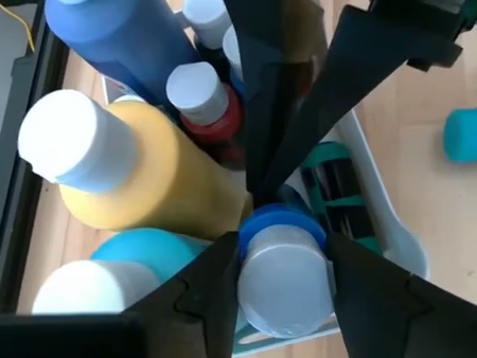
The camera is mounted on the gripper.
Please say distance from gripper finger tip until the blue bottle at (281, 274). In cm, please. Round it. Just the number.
2
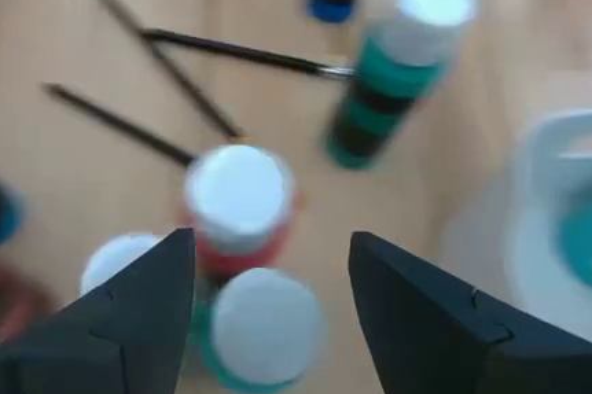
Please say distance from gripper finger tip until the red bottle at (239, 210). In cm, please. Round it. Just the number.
2
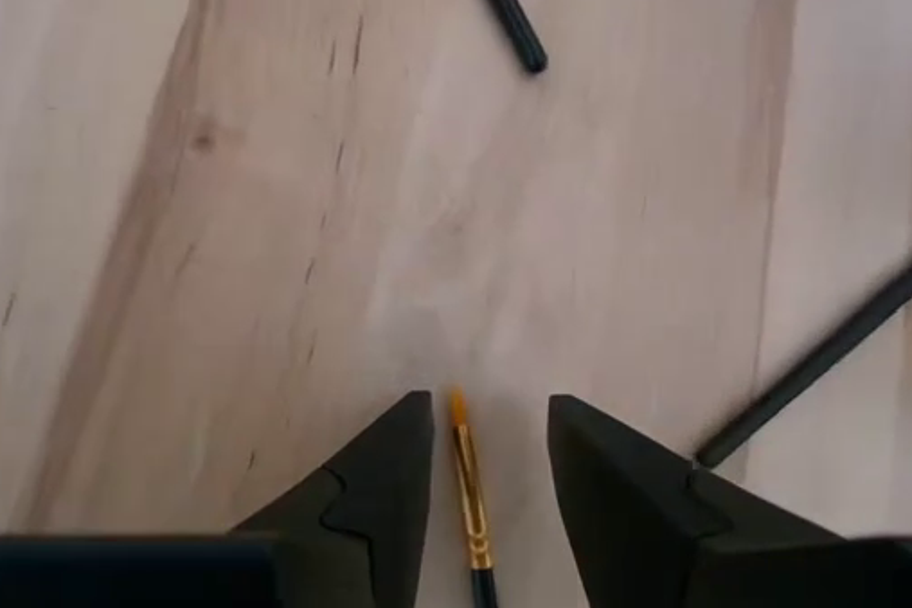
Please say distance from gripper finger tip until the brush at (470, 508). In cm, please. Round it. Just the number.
2
